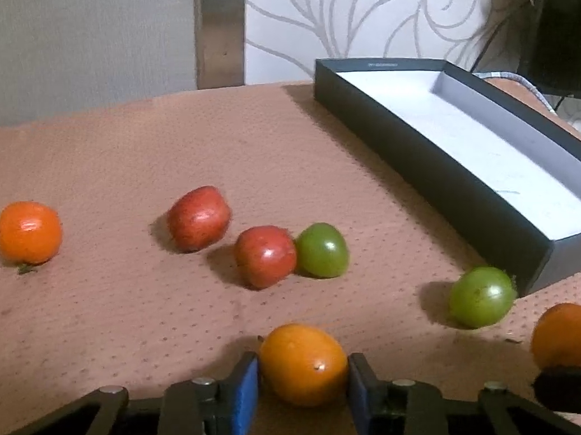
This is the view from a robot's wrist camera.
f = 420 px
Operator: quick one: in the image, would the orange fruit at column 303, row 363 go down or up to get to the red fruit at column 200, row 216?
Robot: Up.
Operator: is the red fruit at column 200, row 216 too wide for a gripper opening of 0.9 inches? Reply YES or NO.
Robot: YES.
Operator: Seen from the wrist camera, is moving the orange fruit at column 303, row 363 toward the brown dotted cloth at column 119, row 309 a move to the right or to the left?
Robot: Left.
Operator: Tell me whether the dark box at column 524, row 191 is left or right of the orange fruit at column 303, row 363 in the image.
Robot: Right.
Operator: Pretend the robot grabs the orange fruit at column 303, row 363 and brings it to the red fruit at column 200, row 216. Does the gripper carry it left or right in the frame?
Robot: Left.
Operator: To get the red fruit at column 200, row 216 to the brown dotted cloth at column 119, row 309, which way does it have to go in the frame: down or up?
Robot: Down.
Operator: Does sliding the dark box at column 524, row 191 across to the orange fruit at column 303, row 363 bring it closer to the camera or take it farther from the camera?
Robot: Closer.
